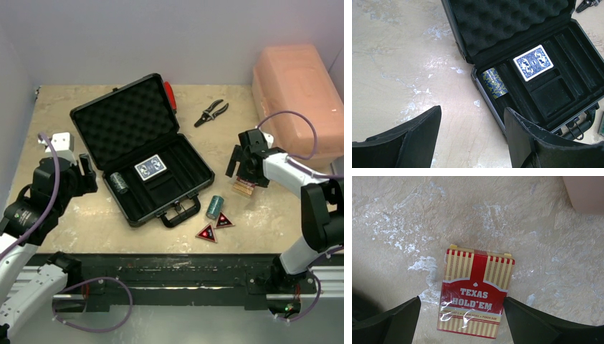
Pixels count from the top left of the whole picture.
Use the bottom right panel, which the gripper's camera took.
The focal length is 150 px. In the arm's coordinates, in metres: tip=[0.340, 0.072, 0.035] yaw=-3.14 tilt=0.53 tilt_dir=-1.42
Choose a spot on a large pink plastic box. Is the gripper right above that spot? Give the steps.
Large pink plastic box: pixel (589, 193)
Where the gripper would land: (462, 296)
Offset right in the picture ≈ 0.093 m
Offset up in the picture ≈ 0.092 m
Picture right, in the arm's axes = (cos(yaw), sin(yaw)) = (cos(-3.14), sin(-3.14)) = (-1.000, -0.002)
Picture up, in the arm's axes = (-sin(yaw), cos(yaw)) = (0.002, -1.000)
Move = offset right * picture right + offset up * picture up = 0.093 * (-1.000, -0.002) + 0.092 * (0.002, -1.000) = (-0.093, -0.092) m
Target = tip + move = (0.340, 0.072) + (-0.093, -0.092) = (0.247, -0.020) m
Length of the move = sqrt((-0.093)^2 + (-0.092)^2) = 0.131 m
Lined up (within 0.02 m)? 0.131 >= 0.02, so no
